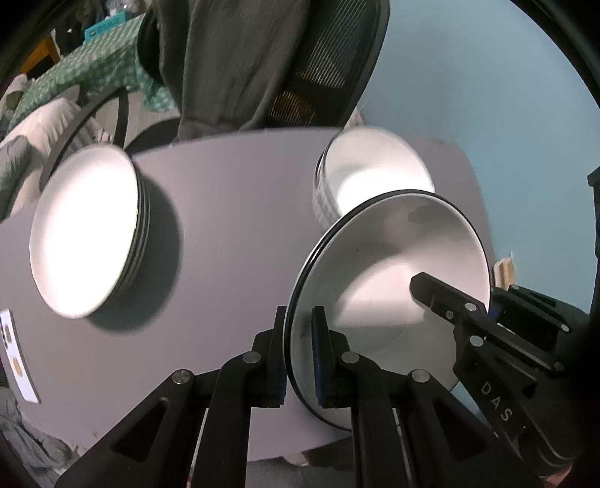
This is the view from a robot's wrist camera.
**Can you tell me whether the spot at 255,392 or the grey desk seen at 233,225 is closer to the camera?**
the spot at 255,392

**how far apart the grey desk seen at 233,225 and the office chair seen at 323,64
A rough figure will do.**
271 mm

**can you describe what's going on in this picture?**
a black gripper is holding a white dish with a dark rim over a grey table. there's a stack of white dishes on the left and more white dishware near the top right of the table. a black mesh chair with dark cloth over it sits behind, next to a light blue wall.

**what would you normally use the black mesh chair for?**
it's for sitting on, usually at a desk.

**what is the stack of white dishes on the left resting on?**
it's on the grey table.

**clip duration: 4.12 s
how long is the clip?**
4.12 s

